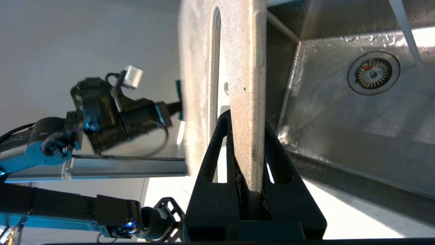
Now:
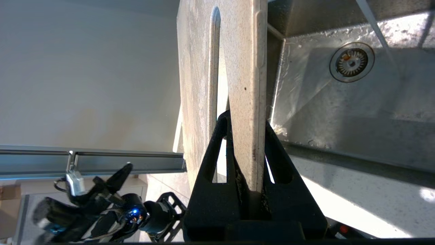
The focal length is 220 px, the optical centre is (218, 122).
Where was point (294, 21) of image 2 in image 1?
[312, 24]
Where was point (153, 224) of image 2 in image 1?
[150, 232]
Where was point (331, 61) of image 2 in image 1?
[350, 70]
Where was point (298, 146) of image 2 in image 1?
[307, 159]
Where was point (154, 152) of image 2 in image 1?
[155, 155]
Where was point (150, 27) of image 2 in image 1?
[155, 25]
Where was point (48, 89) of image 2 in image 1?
[44, 89]
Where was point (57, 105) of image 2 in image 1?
[54, 106]
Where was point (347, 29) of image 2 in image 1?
[371, 36]
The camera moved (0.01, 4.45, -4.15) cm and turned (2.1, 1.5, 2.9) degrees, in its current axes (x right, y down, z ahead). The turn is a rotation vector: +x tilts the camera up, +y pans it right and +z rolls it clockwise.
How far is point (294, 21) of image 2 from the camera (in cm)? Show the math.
In image 1: (312, 24)
Lens distortion: small
Without the rotation = (312, 24) rotated by (-2.1, -1.5, -2.9) degrees = (299, 30)
Disparity in y = 30 − 21 = 9 px, too small to triangulate
Depth by eye ≈ 67.6 cm
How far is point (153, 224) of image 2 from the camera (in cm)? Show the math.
In image 1: (150, 232)
Lens distortion: small
Without the rotation = (150, 232) rotated by (-2.1, -1.5, -2.9) degrees = (148, 247)
Disparity in y = 247 − 224 = 23 px
Pixels from centre = 247 − 122 = 125 px
Depth = (focal length × move down − pixels from centre × move ahead) ÷ disparity = (220 × 4.45 − 125 × (-4.15)) ÷ 23 = (979 − (-518.75)) ÷ 23 = 1497.75 ÷ 23 = 65.1 cm
